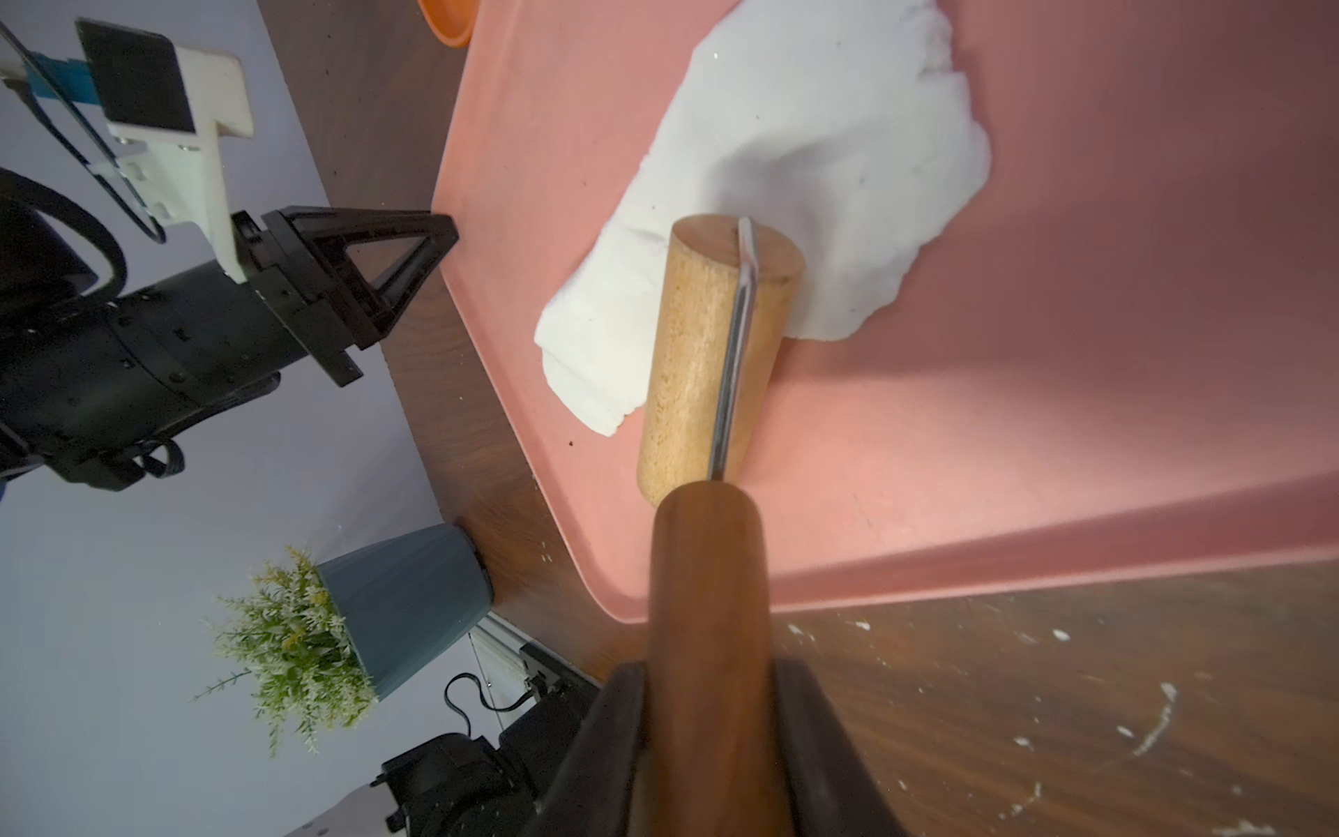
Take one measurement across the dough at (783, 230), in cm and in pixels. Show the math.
Actual size ≈ 9.1 cm
Edges: (657, 131), (881, 307)
Size in the image = √((881 - 657)² + (307 - 131)²) = 285 px
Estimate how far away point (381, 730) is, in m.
0.664
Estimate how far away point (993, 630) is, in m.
0.149
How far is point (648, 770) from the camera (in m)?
0.065
